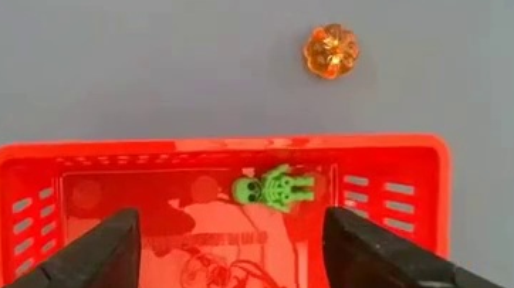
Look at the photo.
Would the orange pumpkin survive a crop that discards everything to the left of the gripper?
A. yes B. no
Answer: A
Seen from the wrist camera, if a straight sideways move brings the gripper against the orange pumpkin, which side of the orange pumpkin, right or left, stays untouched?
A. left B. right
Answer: B
